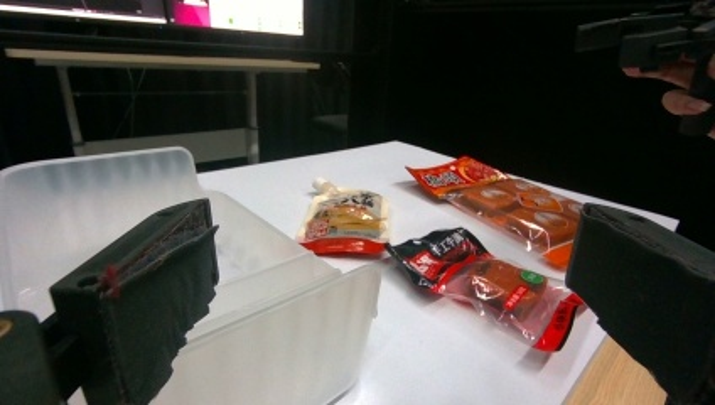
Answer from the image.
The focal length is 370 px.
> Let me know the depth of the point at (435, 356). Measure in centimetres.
23.8 cm
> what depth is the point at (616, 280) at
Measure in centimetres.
7.8 cm
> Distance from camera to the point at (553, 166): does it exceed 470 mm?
yes
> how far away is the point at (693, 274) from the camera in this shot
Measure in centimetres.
6.3 cm
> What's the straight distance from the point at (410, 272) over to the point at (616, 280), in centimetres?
22.8 cm
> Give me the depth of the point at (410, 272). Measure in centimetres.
30.3 cm
